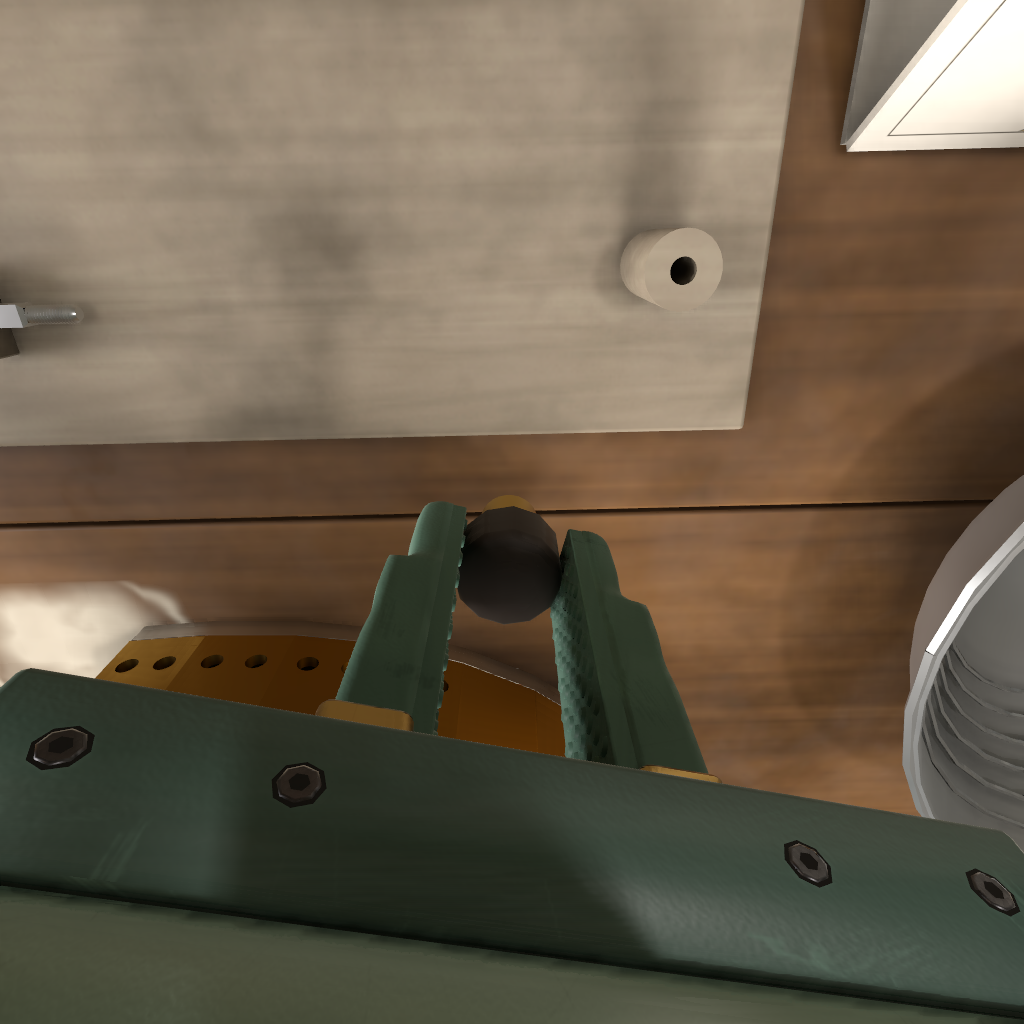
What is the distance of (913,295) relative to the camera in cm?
22.1

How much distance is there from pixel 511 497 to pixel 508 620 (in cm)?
3.7

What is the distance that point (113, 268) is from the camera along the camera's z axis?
0.204 metres

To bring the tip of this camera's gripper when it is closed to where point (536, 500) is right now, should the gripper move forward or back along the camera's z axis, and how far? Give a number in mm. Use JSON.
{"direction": "forward", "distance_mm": 103}

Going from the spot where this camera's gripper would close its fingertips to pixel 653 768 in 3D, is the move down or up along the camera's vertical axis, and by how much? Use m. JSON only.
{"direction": "down", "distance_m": 0.025}

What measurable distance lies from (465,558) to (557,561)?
0.070 feet

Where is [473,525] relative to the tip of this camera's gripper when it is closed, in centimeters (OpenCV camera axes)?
(-0.9, -0.7, -0.6)

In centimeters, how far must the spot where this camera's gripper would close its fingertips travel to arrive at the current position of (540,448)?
10.0

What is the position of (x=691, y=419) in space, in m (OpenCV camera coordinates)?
(0.068, -0.035, 0.228)

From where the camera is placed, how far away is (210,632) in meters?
0.271

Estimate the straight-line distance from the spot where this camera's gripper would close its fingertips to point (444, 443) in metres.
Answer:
0.103

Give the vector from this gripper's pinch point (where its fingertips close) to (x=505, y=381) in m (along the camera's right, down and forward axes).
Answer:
(-0.002, -0.058, 0.069)

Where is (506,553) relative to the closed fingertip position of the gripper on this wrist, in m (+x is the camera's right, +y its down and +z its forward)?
(-0.001, -0.001, -0.018)

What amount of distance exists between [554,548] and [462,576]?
0.022 metres

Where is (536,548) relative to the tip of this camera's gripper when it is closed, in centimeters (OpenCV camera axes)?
(0.6, -0.2, -1.7)

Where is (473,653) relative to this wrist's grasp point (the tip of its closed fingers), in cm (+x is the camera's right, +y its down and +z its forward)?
(-1.8, 5.8, 13.4)

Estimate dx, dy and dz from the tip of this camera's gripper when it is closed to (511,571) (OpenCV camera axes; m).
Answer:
(0.001, 0.004, -0.017)

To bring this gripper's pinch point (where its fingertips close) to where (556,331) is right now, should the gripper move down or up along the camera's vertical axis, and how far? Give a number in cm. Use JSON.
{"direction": "up", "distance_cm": 7.5}

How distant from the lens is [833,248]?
21.4 cm

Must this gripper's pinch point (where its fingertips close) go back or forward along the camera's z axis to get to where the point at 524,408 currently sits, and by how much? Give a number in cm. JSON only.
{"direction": "forward", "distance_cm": 7.4}
